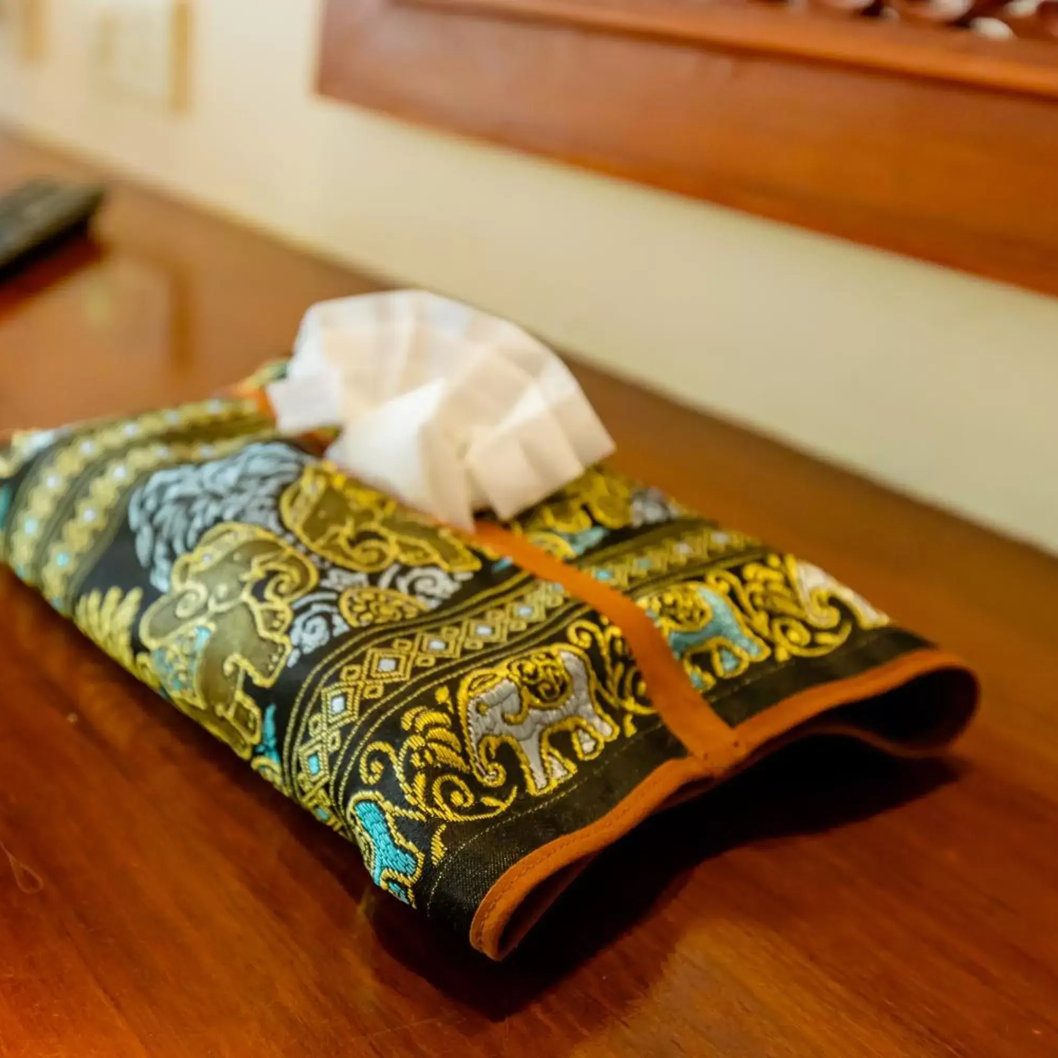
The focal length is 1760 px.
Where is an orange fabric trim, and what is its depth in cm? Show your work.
Position in the image: (694, 771)
Edge pixels: (470, 923), (941, 652)
Apparent size = √((941 - 470)² + (923 - 652)²) = 543 px
Real size ≈ 11.0 cm
Distance from the camera = focal length × real size / apparent size = 1760 × 11.0 / 543 = 35.7 cm
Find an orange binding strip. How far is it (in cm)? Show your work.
Position in the image: (640, 642)
Edge pixels: (494, 522), (738, 757)
Apparent size = √((738 - 494)² + (757 - 522)²) = 339 px
Real size ≈ 7.4 cm
Distance from the camera = focal length × real size / apparent size = 1760 × 7.4 / 339 = 38.4 cm
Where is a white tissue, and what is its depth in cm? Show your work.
Position in the image: (438, 405)
Edge pixels: (295, 354), (603, 456)
Apparent size = √((603 - 295)² + (456 - 354)²) = 324 px
Real size ≈ 8.2 cm
Distance from the camera = focal length × real size / apparent size = 1760 × 8.2 / 324 = 44.5 cm
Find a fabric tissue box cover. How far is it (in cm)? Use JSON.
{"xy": [441, 646], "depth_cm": 37.3}
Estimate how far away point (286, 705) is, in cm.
36.7
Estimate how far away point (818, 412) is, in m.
0.555
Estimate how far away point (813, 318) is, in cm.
54.6
